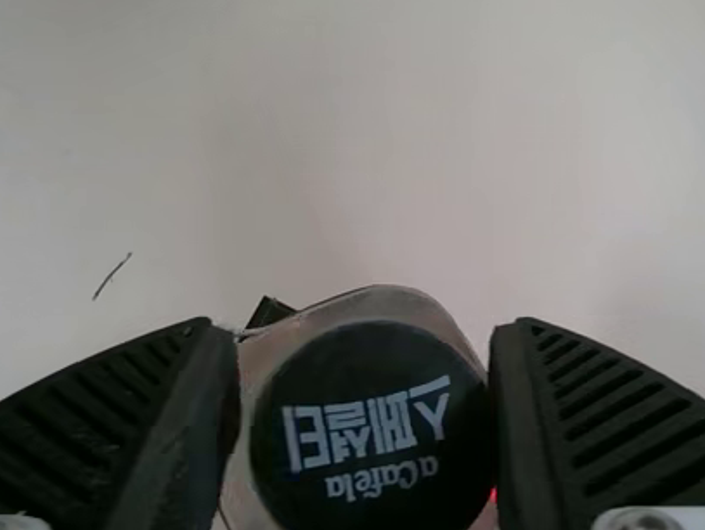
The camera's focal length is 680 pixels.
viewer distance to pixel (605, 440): 8.7 centimeters
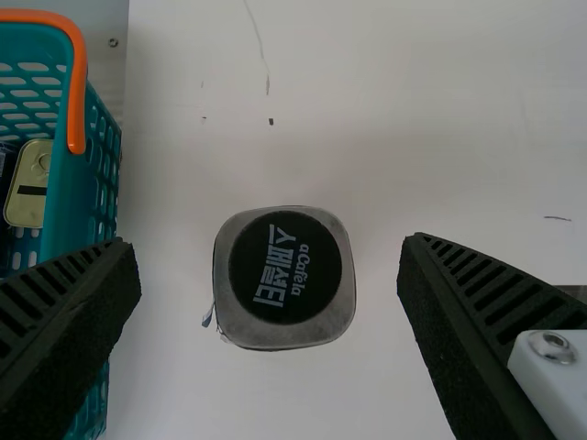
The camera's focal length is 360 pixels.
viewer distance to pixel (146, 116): 30.4 centimeters
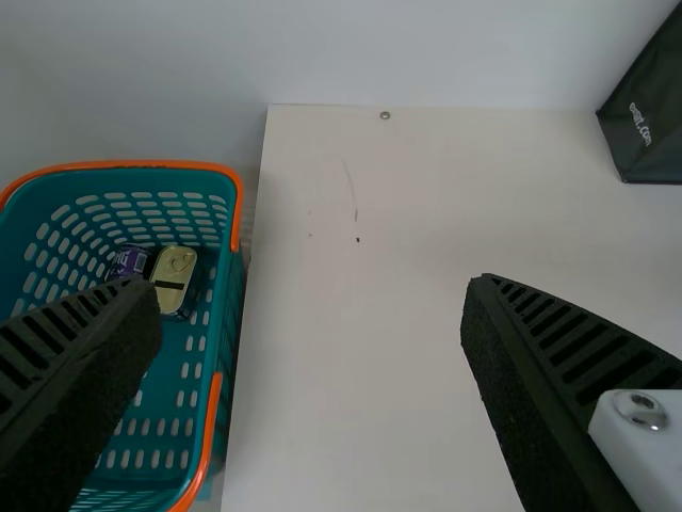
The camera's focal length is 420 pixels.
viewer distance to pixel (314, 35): 50.6 centimeters
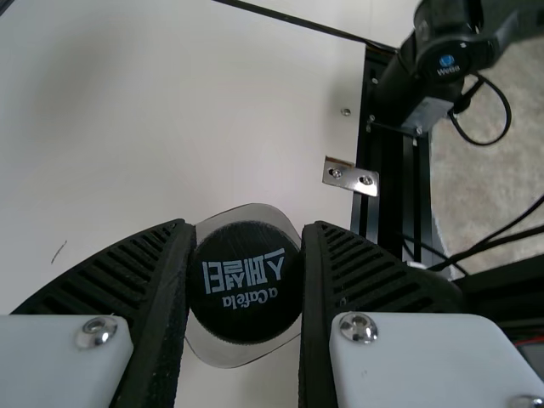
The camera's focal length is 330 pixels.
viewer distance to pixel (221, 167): 36.6 centimeters
